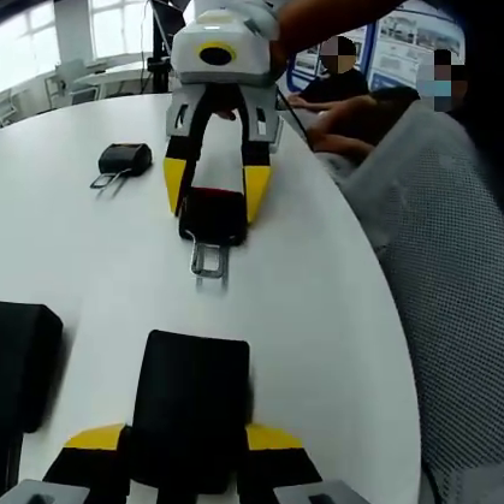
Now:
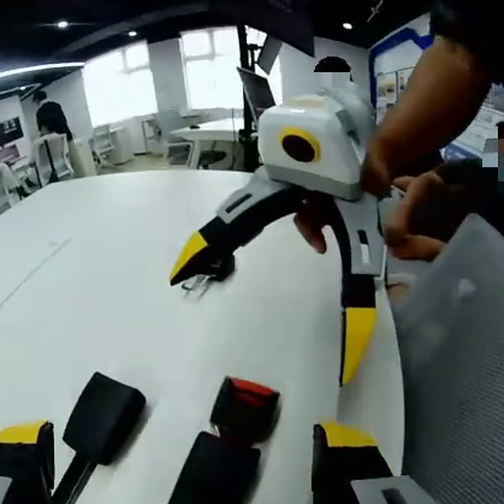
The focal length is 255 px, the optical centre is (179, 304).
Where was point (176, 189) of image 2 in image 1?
[80, 117]
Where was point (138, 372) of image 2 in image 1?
[52, 295]
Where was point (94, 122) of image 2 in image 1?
out of view
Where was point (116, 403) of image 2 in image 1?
[20, 337]
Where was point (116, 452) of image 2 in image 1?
[43, 411]
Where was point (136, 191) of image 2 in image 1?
[38, 129]
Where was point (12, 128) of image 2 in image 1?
out of view
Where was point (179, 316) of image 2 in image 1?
[93, 219]
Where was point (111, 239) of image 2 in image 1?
[11, 174]
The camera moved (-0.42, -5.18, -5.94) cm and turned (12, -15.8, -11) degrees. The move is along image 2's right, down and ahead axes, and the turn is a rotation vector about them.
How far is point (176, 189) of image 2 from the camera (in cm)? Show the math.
Match in image 1: (80, 117)
Lens distortion: too large to triangulate
Depth by eye ≈ 62.2 cm
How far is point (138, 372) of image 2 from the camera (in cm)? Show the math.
Match in image 1: (52, 295)
Lens distortion: too large to triangulate
Depth by eye ≈ 24.8 cm
